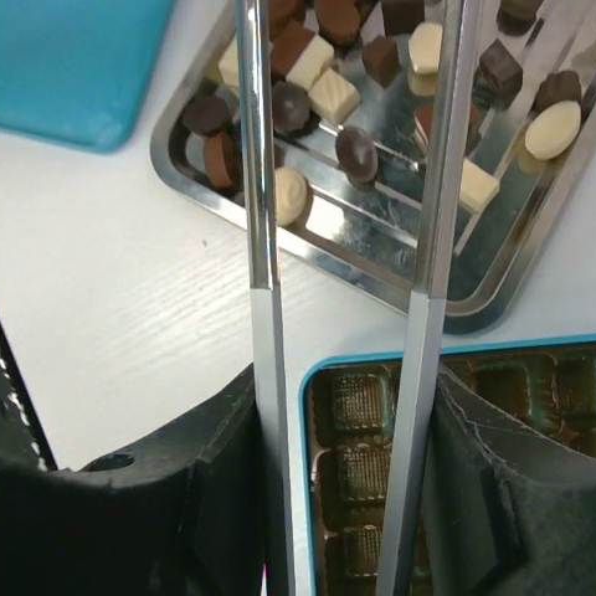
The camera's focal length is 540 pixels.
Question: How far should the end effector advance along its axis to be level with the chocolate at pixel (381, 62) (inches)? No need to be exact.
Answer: 10

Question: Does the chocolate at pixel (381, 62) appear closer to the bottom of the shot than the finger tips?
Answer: no

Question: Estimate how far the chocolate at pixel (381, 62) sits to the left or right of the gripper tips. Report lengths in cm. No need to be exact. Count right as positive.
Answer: 2

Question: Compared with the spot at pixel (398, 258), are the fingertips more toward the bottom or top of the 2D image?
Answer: bottom

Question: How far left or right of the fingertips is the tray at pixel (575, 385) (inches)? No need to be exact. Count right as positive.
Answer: 5

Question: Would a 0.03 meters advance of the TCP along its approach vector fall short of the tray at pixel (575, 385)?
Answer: yes

